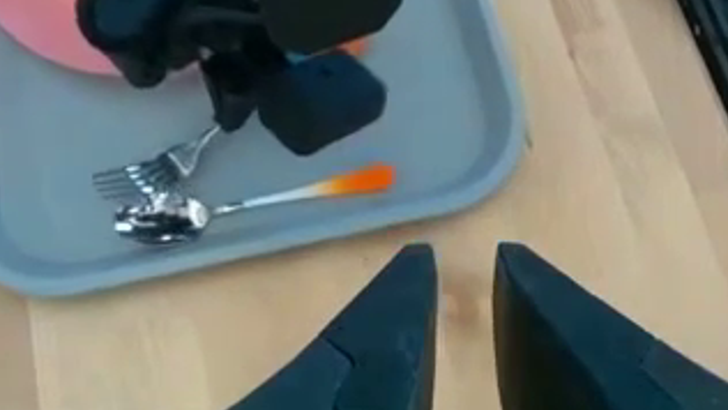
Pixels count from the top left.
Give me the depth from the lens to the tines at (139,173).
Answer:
477 mm
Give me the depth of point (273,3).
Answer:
294 mm
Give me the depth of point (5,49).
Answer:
494 mm
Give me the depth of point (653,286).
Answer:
479 mm
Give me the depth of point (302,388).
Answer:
65 mm
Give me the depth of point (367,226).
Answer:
467 mm
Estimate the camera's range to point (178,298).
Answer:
461 mm
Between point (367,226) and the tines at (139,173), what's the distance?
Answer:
148 mm
